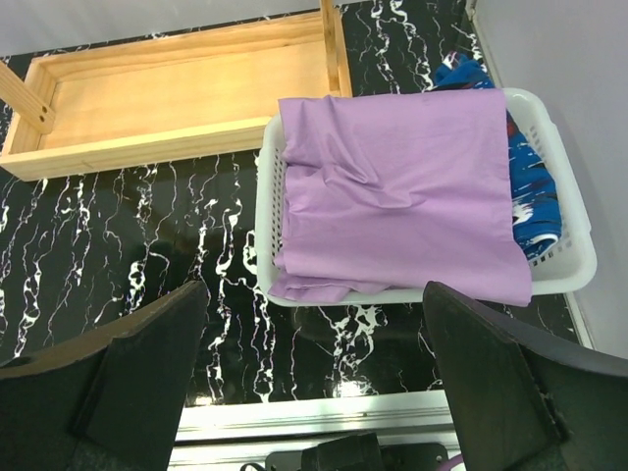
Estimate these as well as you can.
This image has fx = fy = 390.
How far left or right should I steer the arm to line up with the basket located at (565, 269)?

Right: 26.1 cm

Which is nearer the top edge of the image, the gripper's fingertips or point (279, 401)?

The gripper's fingertips

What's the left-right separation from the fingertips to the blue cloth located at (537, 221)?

Right: 23.6 cm

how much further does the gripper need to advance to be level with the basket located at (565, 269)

15.0 cm

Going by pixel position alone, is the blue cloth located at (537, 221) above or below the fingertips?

Above

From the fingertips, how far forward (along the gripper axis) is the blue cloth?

19.5 cm

